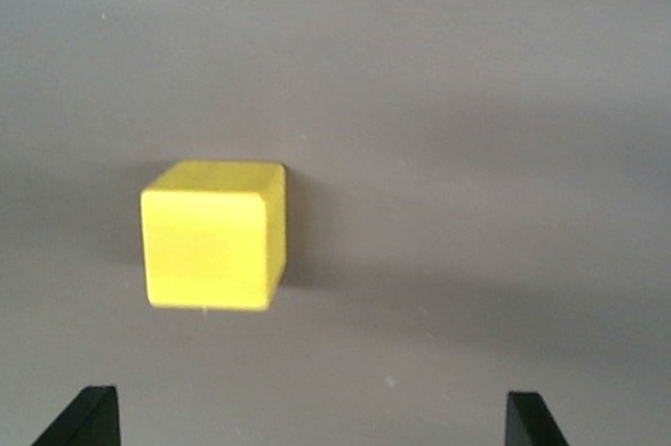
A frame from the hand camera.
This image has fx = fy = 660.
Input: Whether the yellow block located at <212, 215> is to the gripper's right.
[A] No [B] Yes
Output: [A]
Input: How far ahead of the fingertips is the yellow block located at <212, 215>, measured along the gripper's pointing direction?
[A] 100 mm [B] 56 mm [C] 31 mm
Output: [A]
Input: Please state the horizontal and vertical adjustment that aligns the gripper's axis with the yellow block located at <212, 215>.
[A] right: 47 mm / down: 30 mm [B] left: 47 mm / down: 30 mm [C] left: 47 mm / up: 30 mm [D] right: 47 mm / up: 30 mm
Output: [C]
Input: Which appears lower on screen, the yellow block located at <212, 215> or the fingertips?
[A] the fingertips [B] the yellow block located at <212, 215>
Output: [A]
